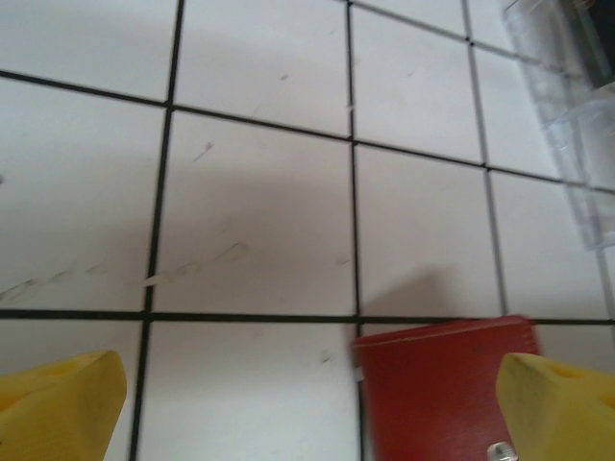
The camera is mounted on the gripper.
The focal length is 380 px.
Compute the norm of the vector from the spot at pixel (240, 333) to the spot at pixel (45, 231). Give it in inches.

About 3.6 in

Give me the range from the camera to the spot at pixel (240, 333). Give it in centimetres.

About 17.1 cm

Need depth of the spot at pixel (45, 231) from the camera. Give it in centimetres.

About 15.3 cm

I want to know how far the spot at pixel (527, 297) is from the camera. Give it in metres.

About 0.238 m

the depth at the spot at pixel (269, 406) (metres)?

About 0.168 m

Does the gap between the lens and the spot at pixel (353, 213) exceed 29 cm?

No

